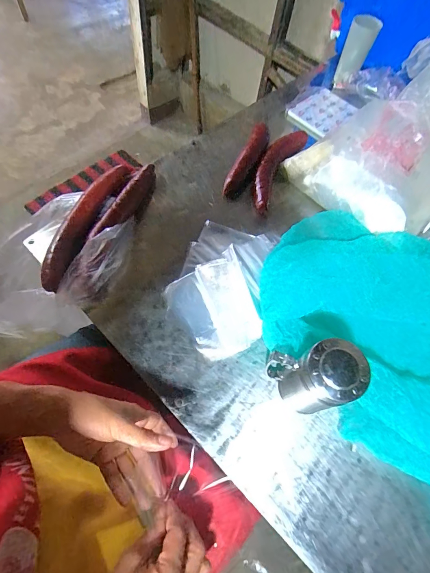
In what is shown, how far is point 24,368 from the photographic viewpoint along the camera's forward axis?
47.0 cm

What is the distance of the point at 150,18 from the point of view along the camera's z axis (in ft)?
5.900

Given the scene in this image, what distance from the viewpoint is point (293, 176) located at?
0.685 m

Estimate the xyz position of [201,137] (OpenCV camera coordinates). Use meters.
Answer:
(-0.033, -0.356, 0.770)

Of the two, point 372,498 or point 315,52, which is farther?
point 315,52

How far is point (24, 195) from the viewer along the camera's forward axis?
1678mm

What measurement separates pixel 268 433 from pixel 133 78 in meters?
2.421

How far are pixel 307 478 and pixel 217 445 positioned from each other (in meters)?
0.134

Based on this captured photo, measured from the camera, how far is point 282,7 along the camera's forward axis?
1.233m

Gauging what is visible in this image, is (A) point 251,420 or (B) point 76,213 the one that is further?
(B) point 76,213

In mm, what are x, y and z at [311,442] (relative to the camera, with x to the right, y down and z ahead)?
(142, 229, 474)

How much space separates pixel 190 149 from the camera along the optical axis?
775 mm

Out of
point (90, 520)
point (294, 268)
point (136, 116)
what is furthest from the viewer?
point (136, 116)

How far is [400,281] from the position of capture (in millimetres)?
493

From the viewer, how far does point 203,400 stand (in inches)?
19.16

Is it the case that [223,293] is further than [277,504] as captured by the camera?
Yes

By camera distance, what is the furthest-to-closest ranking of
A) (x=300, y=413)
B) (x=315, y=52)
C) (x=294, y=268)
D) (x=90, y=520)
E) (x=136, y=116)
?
(x=136, y=116) > (x=315, y=52) > (x=294, y=268) > (x=300, y=413) > (x=90, y=520)

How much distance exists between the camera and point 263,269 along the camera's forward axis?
1.858 ft

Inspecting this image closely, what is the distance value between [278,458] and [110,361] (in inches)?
11.37

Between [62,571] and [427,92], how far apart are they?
0.876 metres

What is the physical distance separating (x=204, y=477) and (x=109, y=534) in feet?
0.414

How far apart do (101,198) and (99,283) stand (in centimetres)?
18.8

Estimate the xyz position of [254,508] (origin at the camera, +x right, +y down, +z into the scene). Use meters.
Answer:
(0.053, 0.299, 0.434)
